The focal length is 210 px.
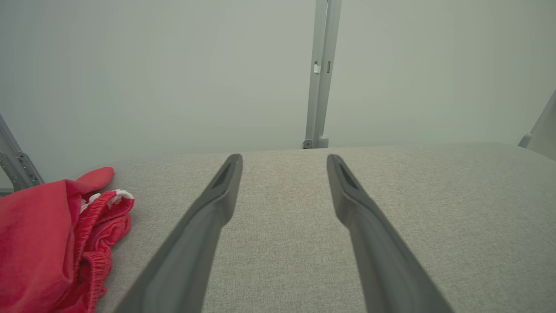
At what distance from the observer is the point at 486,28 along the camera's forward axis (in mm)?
648

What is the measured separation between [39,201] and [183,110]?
51.6 cm

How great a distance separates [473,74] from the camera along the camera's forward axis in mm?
722

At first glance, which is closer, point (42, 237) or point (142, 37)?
point (42, 237)

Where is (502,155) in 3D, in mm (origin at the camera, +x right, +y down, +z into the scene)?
(497, 14, 448)

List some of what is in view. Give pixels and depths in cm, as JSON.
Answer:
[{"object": "garment", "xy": [52, 243], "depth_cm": 16.1}]

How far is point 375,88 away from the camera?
2.334 feet

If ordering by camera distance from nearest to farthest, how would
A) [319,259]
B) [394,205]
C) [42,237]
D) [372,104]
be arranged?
[42,237] < [319,259] < [394,205] < [372,104]

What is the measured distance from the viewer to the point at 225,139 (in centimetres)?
72.8

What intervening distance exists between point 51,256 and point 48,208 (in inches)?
1.88

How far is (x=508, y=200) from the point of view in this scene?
1.020ft

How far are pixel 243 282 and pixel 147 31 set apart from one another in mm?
638

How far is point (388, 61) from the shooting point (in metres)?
0.670

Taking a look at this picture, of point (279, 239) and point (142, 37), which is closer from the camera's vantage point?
point (279, 239)

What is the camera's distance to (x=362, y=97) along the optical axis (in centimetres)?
72.3

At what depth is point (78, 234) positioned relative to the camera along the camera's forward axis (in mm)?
200

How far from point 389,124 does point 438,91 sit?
7.79 inches

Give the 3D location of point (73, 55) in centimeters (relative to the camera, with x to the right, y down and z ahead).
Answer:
(-55.5, -25.4, 55.1)
